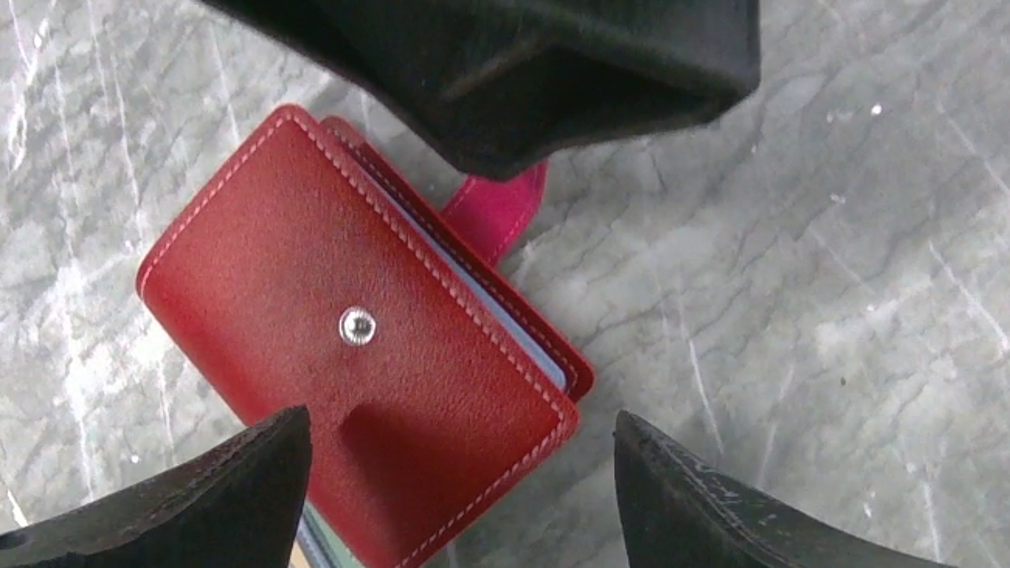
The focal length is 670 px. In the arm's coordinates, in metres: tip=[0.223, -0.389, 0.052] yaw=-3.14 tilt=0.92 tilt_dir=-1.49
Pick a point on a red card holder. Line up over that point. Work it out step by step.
Red card holder: at (290, 247)
Where the gripper would land: (465, 420)
Offset right in the image ≈ -0.043 m
Offset up in the image ≈ 0.041 m
Image right, in the arm's axes = (cos(yaw), sin(yaw)) = (cos(-3.14), sin(-3.14)) = (-1.000, -0.002)
Image up, in the arm's axes = (-sin(yaw), cos(yaw)) = (0.002, -1.000)
Move = offset right * image right + offset up * image up = -0.043 * (-1.000, -0.002) + 0.041 * (0.002, -1.000) = (0.043, -0.041) m
Goal = tip + move = (0.223, -0.389) + (0.043, -0.041) = (0.266, -0.430) m
Length of the move = sqrt(0.043^2 + (-0.041)^2) = 0.059 m
Lined up already (within 0.02 m)? 0.059 >= 0.02, so no
